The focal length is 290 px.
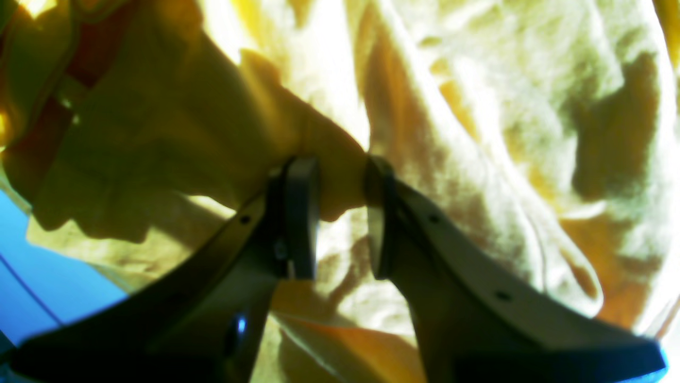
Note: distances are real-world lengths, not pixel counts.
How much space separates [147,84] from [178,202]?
1.83 inches

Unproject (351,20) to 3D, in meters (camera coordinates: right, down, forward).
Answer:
(0.004, -0.064, 0.108)

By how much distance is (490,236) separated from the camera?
0.112 m

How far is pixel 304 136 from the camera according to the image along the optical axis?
11.4 cm

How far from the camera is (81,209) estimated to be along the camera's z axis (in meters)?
0.117

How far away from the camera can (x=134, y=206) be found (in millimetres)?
116

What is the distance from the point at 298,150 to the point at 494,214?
0.079 metres

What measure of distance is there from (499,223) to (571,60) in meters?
0.068

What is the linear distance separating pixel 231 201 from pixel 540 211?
126 millimetres

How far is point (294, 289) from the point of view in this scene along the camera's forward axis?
121 millimetres

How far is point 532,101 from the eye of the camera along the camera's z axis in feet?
0.373

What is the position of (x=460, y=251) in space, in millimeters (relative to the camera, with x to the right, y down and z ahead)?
(28, 14, 68)

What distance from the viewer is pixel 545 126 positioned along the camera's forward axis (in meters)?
0.114

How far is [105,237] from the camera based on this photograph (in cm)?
11.9

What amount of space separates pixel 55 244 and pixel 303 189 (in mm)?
116

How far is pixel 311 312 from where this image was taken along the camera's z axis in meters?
0.122

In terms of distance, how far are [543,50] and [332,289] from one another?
0.124 meters

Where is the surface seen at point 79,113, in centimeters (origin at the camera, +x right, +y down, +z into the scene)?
(-10.1, -3.1, 11.2)
